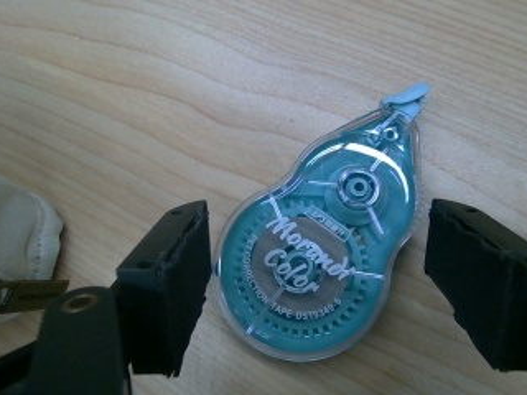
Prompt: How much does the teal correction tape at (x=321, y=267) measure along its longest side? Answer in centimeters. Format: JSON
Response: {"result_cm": 7.4}

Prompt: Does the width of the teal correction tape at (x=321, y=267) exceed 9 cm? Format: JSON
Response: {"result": false}

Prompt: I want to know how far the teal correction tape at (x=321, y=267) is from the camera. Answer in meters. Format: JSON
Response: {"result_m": 0.101}

